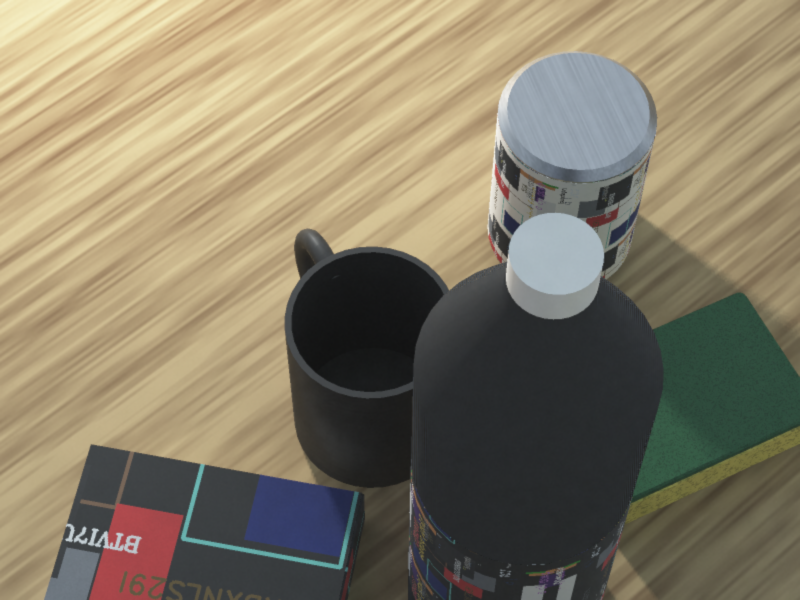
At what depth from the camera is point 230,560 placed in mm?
823

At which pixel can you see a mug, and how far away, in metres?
(356, 349), 0.906 metres

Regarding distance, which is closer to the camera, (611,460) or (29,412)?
(611,460)

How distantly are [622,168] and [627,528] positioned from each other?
0.170 meters

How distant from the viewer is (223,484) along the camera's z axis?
2.760ft

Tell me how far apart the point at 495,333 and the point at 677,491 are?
0.287m

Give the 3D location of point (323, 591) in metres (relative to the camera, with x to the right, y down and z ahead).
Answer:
(-0.034, 0.130, 0.816)

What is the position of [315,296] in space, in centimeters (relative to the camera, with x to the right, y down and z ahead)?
(-3.9, -0.2, 83.8)

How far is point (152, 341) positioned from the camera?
0.912 meters

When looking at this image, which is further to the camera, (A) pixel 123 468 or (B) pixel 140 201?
(B) pixel 140 201

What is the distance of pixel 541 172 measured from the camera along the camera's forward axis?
32.90 inches

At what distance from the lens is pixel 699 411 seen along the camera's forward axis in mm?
859

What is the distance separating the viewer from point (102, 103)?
0.983 metres

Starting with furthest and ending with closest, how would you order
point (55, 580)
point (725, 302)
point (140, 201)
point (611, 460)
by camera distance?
point (140, 201), point (725, 302), point (55, 580), point (611, 460)

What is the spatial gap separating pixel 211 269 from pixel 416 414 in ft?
0.985

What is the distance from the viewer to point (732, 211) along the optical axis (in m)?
0.951

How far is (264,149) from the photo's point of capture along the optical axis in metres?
0.969

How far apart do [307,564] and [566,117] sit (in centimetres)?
23.6
